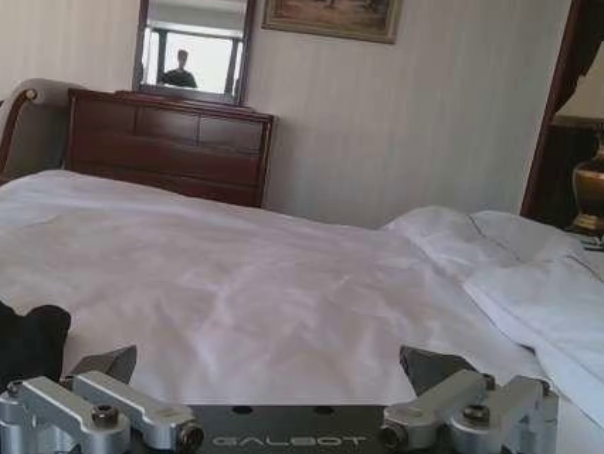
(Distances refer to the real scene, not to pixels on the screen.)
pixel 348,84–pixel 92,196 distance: 7.9 ft
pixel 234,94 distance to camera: 11.2 ft
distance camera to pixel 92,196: 4.3 ft
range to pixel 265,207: 11.7 ft
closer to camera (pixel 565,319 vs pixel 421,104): Pixel 565,319
